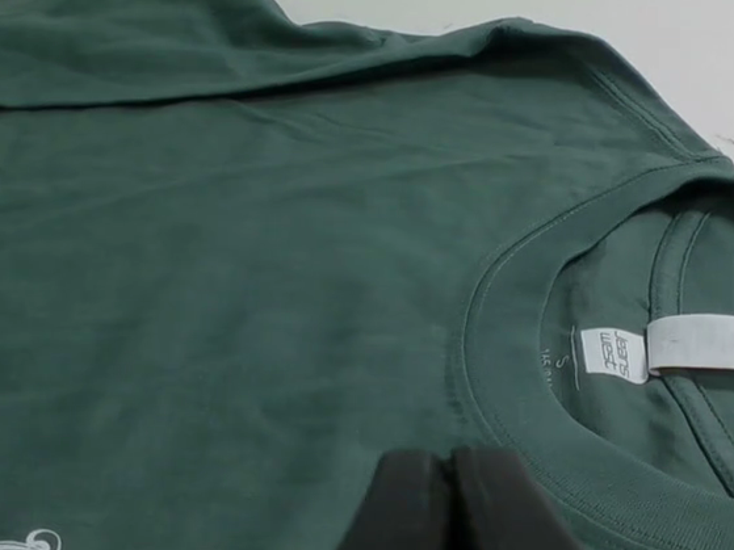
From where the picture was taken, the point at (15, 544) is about 0.310 meters away.
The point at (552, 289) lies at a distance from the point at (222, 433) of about 0.114 meters.
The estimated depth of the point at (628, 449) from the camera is 0.319 meters.
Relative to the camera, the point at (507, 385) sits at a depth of 0.342 meters.
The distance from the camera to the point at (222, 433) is 0.338 meters.
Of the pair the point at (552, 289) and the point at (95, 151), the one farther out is the point at (95, 151).
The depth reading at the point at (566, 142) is 0.453 meters.
